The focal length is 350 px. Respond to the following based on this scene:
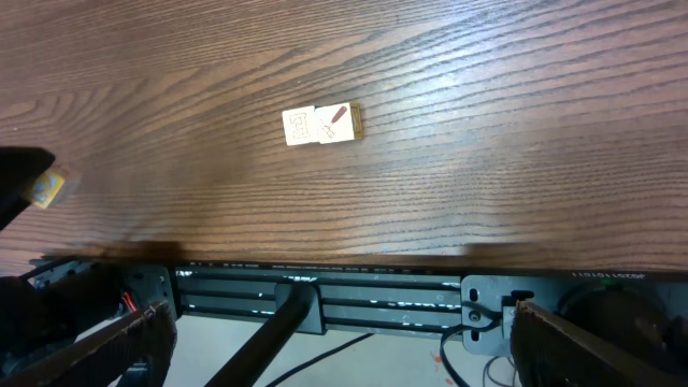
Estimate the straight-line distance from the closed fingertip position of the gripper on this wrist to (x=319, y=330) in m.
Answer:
0.257

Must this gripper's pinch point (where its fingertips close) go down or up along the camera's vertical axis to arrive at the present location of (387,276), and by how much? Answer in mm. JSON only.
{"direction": "down", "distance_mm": 40}

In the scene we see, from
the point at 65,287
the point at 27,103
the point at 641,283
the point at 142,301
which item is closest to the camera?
the point at 641,283

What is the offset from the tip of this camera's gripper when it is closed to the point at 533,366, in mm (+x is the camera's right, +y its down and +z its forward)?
(48, 8, -10)

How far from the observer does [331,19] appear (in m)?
0.301

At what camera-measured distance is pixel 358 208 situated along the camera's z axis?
326 mm

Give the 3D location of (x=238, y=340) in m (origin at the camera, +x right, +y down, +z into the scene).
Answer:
(-0.120, 0.172, 0.404)

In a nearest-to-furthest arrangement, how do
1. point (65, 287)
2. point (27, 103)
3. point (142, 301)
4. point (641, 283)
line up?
point (641, 283) → point (65, 287) → point (142, 301) → point (27, 103)

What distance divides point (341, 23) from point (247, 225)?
8.56 inches

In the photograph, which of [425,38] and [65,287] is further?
[65,287]

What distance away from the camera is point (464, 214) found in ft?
0.971

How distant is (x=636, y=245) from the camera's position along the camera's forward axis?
25.9 centimetres

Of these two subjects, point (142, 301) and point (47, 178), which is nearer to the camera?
point (47, 178)

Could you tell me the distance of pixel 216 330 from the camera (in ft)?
1.353

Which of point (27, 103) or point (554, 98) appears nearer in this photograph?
point (554, 98)

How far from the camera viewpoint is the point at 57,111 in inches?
16.81

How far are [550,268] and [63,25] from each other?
56.4 cm

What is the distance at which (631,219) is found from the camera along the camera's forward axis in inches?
10.13

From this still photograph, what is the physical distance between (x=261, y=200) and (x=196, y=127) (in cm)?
10.6

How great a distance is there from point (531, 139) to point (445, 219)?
3.66 inches

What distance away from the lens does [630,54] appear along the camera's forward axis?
0.240 meters

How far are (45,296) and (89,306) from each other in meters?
0.043

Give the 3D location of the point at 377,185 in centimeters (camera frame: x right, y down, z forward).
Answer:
(3.3, -0.6, 31.6)

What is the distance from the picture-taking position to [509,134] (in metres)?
0.274

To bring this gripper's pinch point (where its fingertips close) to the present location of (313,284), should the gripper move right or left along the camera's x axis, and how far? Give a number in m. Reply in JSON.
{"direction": "left", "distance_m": 0.026}

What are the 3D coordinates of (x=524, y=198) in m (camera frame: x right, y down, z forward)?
(0.147, 0.005, 0.279)

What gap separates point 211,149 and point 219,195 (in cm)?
4.9
